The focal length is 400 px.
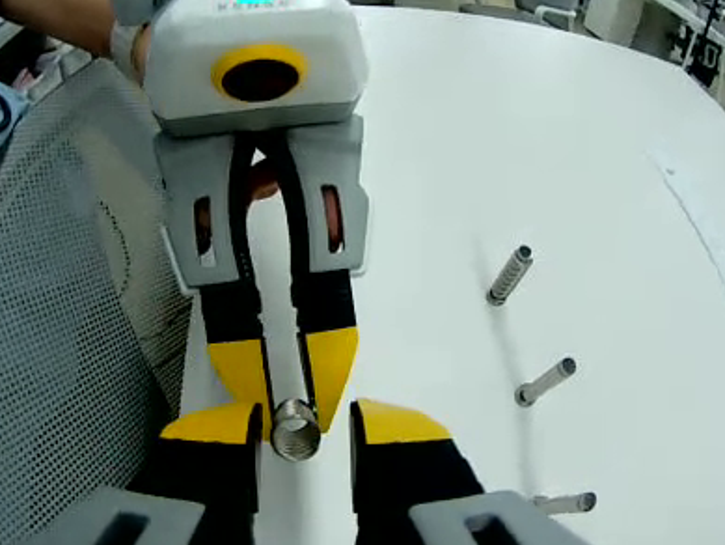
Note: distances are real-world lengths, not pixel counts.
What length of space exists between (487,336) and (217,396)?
0.194 m

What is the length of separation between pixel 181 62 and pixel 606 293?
362 millimetres

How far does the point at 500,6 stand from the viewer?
1.703 m

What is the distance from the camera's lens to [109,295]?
0.250 meters

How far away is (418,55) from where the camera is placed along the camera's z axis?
524 millimetres

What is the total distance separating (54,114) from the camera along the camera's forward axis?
7.53 inches

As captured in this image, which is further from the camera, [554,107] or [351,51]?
[554,107]

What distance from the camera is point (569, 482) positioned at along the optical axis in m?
0.222

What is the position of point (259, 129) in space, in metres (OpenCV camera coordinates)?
(-0.040, -0.056, 0.143)

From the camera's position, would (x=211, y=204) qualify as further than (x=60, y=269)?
No

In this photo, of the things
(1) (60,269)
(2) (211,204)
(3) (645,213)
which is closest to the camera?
(2) (211,204)

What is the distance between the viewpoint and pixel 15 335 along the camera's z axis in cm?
16.5

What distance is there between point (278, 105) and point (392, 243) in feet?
0.694

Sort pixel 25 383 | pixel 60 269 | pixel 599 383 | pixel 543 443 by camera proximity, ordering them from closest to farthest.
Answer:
pixel 25 383, pixel 60 269, pixel 543 443, pixel 599 383

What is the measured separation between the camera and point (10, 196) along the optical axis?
0.166 metres

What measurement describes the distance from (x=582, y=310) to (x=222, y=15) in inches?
13.02

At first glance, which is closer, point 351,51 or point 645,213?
point 351,51

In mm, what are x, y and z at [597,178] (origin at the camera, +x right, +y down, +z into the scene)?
(284, -100, 401)

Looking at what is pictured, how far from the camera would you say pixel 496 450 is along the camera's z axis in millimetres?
235

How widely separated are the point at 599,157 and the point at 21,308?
1.955ft

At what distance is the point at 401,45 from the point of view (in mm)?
539

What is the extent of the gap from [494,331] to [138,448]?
10.89 inches

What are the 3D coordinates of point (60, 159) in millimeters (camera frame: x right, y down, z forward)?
(-208, -73, 206)
